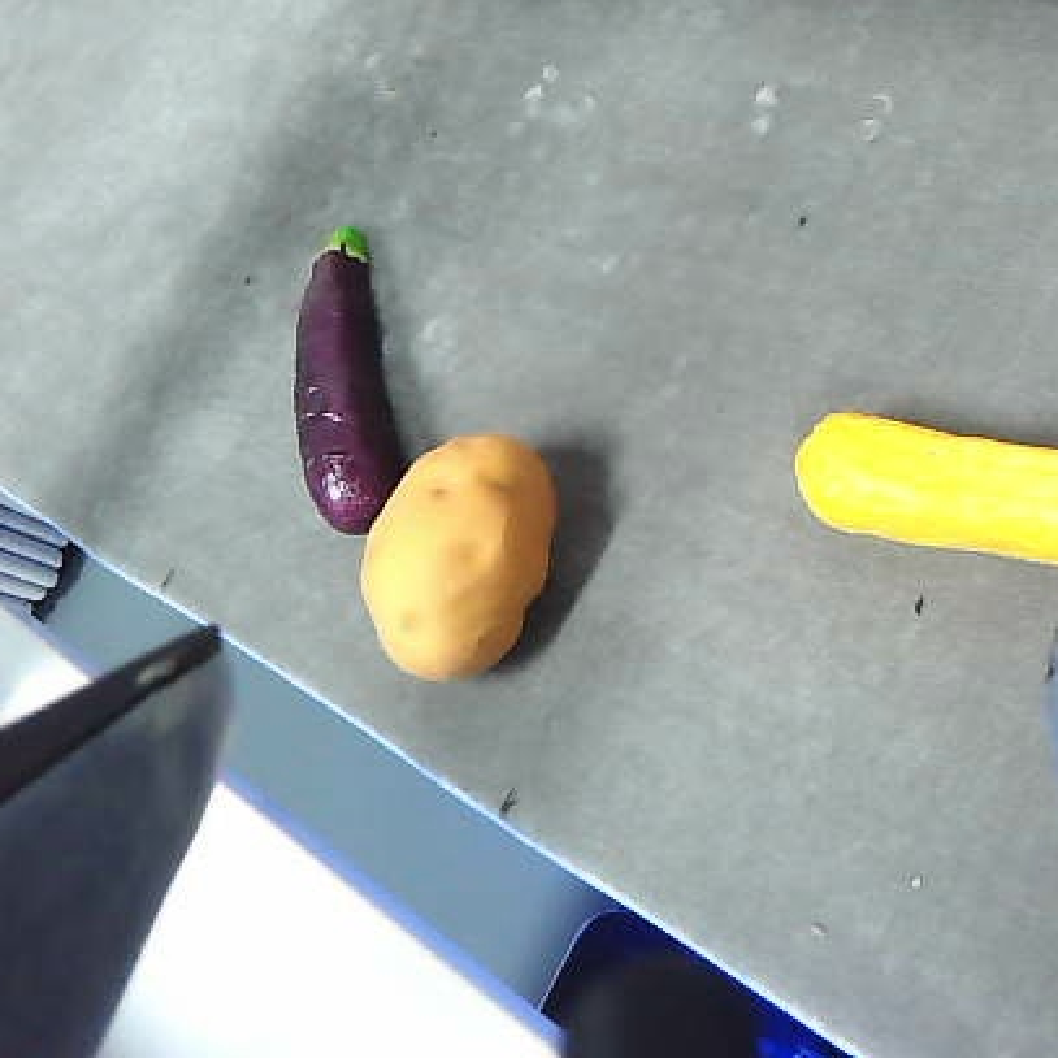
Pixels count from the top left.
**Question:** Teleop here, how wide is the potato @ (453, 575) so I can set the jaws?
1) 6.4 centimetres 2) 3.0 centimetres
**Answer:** 1

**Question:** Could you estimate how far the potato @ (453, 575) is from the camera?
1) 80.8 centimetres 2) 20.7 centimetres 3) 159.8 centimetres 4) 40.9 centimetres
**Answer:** 4

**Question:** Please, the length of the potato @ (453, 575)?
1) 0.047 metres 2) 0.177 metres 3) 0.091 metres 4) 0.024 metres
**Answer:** 3

